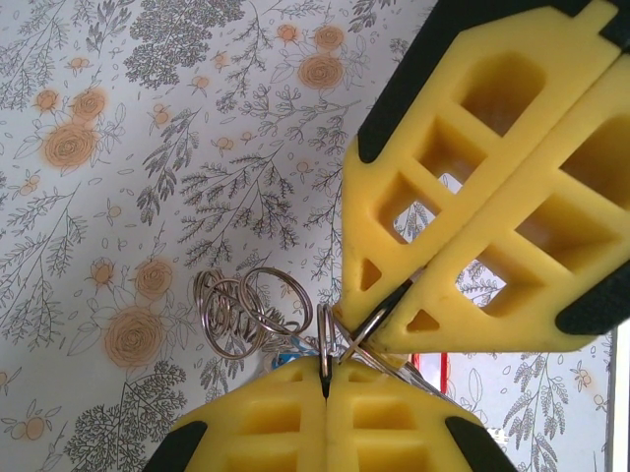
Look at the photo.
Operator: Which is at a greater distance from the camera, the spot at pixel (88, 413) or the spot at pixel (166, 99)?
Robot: The spot at pixel (166, 99).
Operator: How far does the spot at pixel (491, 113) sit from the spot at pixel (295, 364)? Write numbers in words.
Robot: Six centimetres.
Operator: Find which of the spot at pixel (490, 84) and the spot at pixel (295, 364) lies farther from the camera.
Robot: The spot at pixel (295, 364).
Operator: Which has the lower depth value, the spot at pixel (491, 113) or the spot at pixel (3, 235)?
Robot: The spot at pixel (491, 113).
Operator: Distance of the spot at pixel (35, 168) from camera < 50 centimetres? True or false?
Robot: True.
